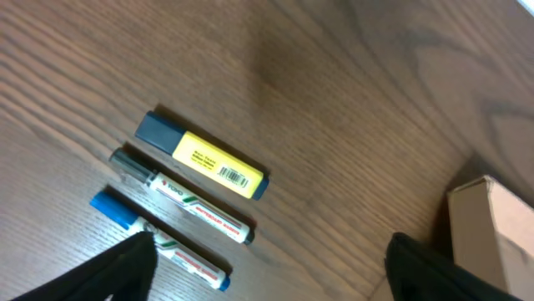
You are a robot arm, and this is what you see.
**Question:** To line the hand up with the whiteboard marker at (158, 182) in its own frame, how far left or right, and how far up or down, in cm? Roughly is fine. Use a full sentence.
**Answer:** Aligning the claw with the whiteboard marker at (158, 182) in the tool frame takes 9 cm to the left and 5 cm down.

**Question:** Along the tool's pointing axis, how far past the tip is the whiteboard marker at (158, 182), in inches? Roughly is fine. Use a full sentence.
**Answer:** In the gripper's forward direction, the gap from the tips to the whiteboard marker at (158, 182) measures 5 in.

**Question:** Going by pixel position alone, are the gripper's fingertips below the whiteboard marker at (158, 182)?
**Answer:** Yes.

